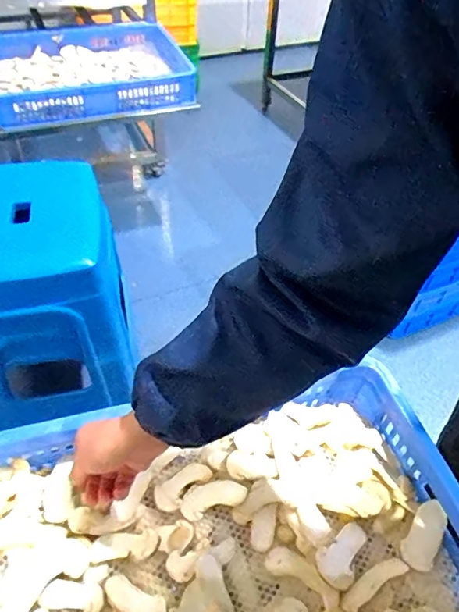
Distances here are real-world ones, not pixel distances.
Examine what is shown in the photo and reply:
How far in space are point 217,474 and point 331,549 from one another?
0.477ft

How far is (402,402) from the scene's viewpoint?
559 millimetres

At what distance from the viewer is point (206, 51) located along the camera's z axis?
2603mm

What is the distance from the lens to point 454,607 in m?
0.460

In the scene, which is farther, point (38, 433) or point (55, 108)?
point (55, 108)

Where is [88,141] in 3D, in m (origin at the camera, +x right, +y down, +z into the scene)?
(-0.598, -0.697, 1.952)

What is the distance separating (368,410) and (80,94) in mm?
1261

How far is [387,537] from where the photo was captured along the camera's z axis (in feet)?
1.660

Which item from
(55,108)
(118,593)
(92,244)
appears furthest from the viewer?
(55,108)

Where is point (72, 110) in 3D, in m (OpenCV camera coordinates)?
(-0.455, -0.566, 1.330)

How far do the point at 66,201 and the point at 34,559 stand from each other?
2.440 feet

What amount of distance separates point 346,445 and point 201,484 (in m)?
0.185

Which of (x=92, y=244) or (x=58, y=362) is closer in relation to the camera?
(x=58, y=362)

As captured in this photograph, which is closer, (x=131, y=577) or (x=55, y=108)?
(x=131, y=577)

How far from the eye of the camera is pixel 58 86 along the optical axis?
1.472 metres

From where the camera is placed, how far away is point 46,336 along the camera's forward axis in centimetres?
82.2

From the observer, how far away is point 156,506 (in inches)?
20.25

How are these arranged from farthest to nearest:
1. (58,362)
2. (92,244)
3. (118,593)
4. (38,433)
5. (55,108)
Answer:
(55,108) → (92,244) → (58,362) → (38,433) → (118,593)

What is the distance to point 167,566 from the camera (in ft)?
1.549

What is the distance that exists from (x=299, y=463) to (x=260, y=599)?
0.485 ft

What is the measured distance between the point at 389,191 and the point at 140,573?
0.439 meters

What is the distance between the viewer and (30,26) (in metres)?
1.919

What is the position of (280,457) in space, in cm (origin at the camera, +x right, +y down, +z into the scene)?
(6.1, 18.0, 54.5)
